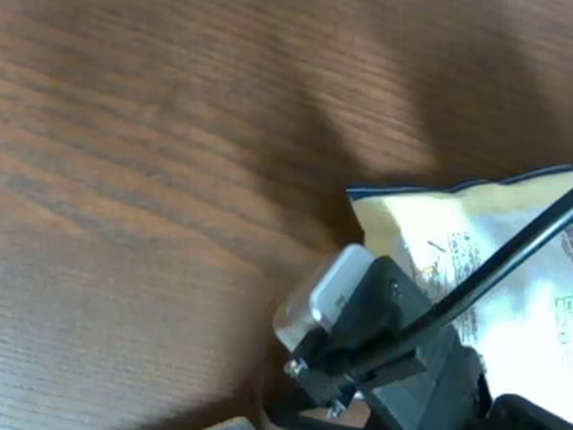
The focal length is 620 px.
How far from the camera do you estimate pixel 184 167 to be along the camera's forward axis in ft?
0.992

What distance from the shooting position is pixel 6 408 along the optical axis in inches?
10.69

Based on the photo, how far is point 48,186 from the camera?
279 mm

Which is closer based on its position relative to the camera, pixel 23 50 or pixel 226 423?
pixel 23 50

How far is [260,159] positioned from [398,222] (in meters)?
0.073

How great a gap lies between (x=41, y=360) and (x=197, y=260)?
89 millimetres

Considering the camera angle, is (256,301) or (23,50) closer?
(23,50)

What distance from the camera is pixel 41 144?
27.7 cm

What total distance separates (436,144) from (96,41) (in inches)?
7.38

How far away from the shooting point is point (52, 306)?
0.916 feet

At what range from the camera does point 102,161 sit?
28.8 centimetres

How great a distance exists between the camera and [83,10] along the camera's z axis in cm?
28.4

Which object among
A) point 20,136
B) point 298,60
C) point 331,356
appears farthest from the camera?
point 298,60

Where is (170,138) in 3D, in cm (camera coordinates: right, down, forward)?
(-5.7, -3.7, 30.0)

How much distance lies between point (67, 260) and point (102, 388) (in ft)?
0.210

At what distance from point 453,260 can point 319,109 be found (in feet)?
0.325

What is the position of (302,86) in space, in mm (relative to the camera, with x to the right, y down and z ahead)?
(7, -66, 325)

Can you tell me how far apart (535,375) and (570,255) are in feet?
0.198

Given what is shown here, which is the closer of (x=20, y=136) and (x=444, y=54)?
(x=20, y=136)

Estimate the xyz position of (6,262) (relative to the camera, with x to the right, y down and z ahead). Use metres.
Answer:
(-0.130, 0.022, 0.272)

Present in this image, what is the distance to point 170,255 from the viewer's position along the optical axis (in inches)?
11.81

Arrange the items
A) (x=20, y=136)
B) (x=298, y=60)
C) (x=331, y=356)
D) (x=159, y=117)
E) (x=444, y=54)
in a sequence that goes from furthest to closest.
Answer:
1. (x=444, y=54)
2. (x=298, y=60)
3. (x=159, y=117)
4. (x=20, y=136)
5. (x=331, y=356)

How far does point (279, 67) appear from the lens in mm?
320
